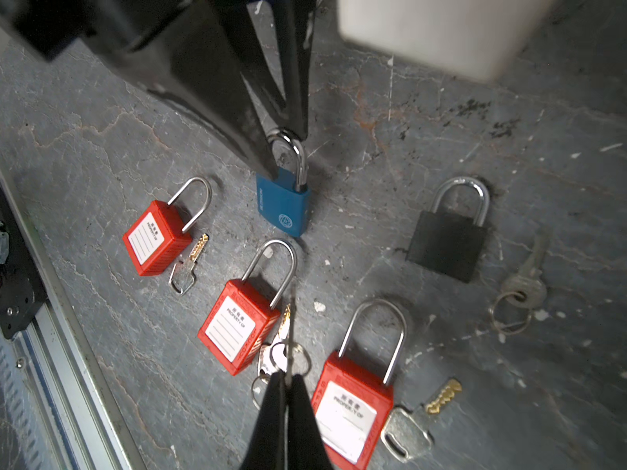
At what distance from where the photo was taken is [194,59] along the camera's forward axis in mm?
76

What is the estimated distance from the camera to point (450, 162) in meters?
0.160

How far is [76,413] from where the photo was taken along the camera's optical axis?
230 mm

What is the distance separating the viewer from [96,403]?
0.731ft

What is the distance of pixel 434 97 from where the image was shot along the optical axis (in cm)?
16.5

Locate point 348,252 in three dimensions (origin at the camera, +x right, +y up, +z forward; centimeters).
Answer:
(2.1, -1.0, 17.1)

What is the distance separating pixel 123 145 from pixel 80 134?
0.073 m

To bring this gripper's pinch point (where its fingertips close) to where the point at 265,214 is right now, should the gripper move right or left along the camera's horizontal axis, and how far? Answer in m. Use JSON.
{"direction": "left", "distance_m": 0.022}

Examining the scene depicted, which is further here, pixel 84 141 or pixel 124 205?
pixel 84 141

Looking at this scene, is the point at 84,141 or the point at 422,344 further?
the point at 84,141

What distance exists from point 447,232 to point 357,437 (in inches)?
4.37

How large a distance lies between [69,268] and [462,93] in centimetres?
36.5

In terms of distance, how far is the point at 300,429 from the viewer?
6.6 cm

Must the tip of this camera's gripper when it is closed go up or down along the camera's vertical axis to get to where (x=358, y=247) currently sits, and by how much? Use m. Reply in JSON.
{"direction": "up", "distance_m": 0.043}

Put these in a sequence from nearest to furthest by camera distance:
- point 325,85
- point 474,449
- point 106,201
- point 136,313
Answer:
point 474,449, point 325,85, point 136,313, point 106,201

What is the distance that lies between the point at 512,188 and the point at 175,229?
0.215 metres

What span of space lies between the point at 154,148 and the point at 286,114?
16.0 centimetres

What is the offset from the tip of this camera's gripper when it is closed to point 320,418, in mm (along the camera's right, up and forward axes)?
(14, -45, 54)

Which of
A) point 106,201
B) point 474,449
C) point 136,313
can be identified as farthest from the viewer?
point 106,201

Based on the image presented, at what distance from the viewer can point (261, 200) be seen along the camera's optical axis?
17.4 cm

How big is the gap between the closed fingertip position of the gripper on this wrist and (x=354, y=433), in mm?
75

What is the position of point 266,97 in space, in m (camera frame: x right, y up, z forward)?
(-0.025, 0.067, 0.135)

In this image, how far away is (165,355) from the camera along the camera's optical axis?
205 millimetres

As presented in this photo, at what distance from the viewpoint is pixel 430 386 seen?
15.3cm

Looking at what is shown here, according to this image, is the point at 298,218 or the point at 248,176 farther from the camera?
the point at 248,176

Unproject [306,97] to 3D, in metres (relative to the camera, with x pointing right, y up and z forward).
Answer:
(-0.004, 0.062, 0.127)
